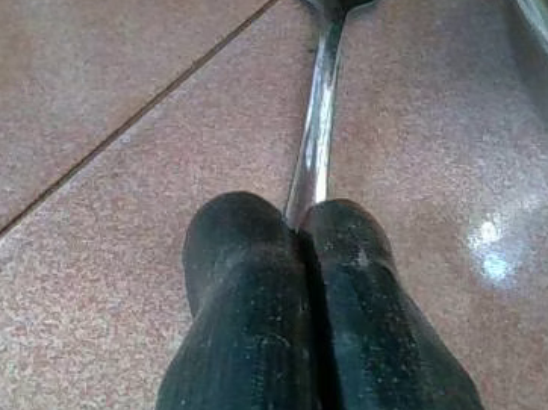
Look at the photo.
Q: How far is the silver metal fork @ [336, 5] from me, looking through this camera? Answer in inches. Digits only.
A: 5.9
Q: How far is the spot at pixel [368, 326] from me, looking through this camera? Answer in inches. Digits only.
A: 2.6
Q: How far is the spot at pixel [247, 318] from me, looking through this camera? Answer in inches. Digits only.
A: 2.6
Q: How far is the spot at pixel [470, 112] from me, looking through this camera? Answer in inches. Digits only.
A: 5.4
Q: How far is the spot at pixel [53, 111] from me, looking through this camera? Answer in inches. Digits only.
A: 4.8
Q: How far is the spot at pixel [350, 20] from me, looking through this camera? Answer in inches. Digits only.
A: 5.8
